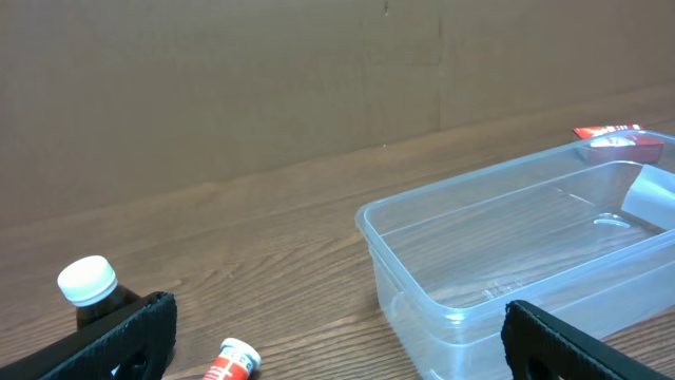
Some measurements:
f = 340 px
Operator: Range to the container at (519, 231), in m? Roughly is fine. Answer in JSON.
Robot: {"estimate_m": 0.36}
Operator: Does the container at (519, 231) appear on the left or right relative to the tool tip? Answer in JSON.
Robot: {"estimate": "right"}
